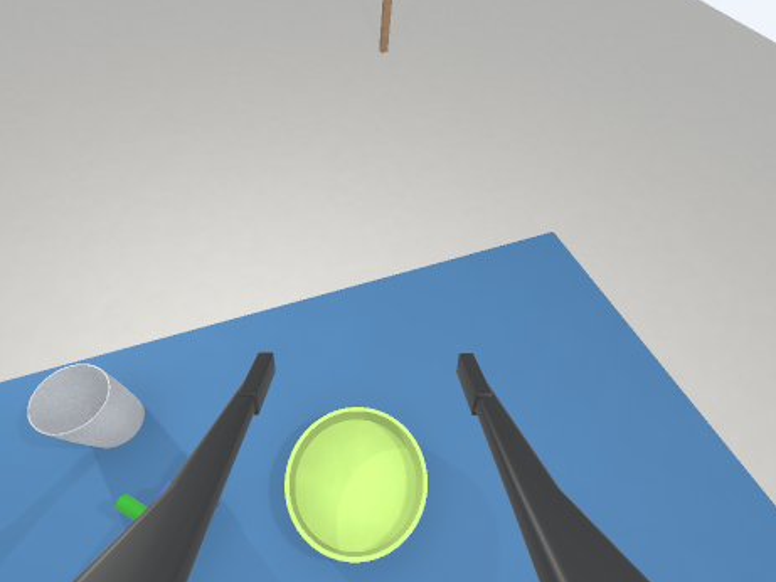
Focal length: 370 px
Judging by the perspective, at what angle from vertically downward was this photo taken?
around 35°
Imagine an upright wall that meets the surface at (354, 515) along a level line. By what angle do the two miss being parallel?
around 90°
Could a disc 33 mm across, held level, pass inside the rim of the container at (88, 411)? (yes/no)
yes
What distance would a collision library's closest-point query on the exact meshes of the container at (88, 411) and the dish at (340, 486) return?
around 164 mm
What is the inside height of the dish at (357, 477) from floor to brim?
around 24 mm
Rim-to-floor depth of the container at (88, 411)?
around 73 mm
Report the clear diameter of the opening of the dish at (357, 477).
around 127 mm
